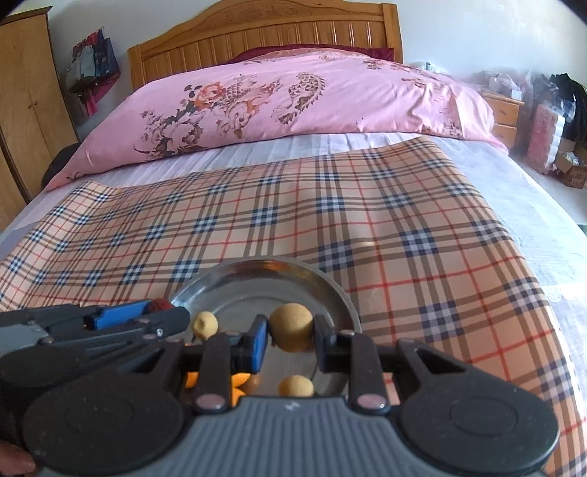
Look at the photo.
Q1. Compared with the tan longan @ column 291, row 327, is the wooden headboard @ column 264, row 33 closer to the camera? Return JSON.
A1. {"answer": false}

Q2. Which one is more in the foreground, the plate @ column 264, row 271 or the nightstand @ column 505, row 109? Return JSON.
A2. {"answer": "plate"}

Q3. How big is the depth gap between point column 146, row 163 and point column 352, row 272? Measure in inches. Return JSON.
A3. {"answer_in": 18.2}

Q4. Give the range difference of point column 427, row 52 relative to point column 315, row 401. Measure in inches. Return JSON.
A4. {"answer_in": 51.1}

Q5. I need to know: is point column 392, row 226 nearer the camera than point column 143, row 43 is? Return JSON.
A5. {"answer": true}

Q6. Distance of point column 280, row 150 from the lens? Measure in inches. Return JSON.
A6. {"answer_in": 25.4}

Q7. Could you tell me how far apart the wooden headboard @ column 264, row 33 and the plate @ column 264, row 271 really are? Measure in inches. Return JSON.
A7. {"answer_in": 72.3}

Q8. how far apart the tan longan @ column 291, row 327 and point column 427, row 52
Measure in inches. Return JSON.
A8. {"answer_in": 84.5}

